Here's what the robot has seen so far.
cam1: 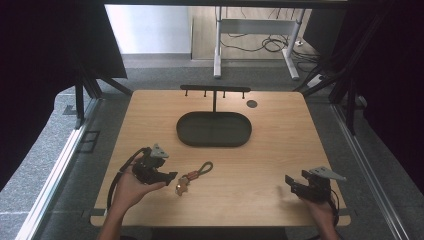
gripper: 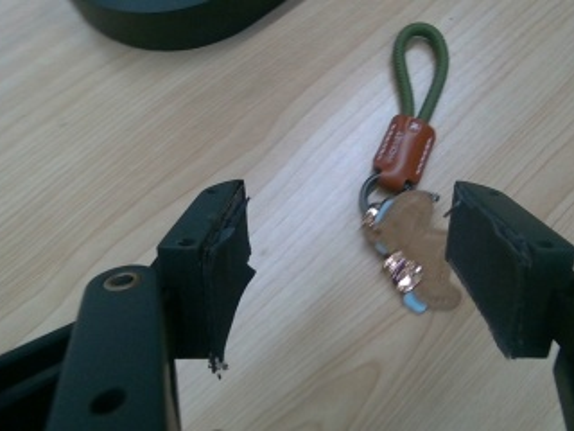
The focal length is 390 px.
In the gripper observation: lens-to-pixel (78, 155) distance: 8.9 inches.
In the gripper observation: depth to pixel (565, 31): 8.4 inches.
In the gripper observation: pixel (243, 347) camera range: 7.4 inches.
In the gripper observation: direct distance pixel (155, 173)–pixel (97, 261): 2.1 inches.
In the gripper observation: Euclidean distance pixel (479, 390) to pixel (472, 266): 4.2 inches.
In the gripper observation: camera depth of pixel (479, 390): 6.7 inches.
